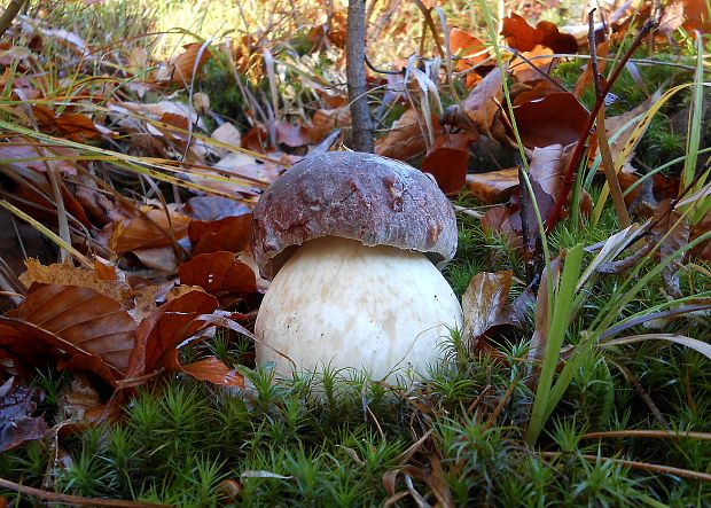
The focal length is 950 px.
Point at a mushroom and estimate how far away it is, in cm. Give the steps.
Location: (354, 267)
Edges: (348, 153), (361, 368)
Size in pixels = √((361 − 348)² + (368 − 153)²) = 215 px
Actual size ≈ 9.7 cm
Distance = focal length × actual size / size in pixels = 950 × 9.7 / 215 = 42.9 cm
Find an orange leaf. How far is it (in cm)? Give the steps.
Location: (168, 330)
Edges: (129, 369), (205, 292)
Size in pixels = √((205 − 129)² + (369 − 292)²) = 108 px
Actual size ≈ 4.7 cm
Distance = focal length × actual size / size in pixels = 950 × 4.7 / 108 = 41.3 cm
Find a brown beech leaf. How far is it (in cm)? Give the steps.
Location: (78, 278)
Edges: (26, 270), (130, 287)
Size in pixels = √((130 − 26)² + (287 − 270)²) = 105 px
Actual size ≈ 5.1 cm
Distance = focal length × actual size / size in pixels = 950 × 5.1 / 105 = 46.1 cm
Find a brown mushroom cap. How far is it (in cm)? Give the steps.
Location: (352, 209)
Edges: (254, 211), (451, 206)
Size in pixels = √((451 − 254)² + (211 − 206)²) = 197 px
Actual size ≈ 8.8 cm
Distance = focal length × actual size / size in pixels = 950 × 8.8 / 197 = 42.4 cm
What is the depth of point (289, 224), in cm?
42.3
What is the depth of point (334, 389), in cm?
39.6
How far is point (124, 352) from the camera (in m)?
0.410
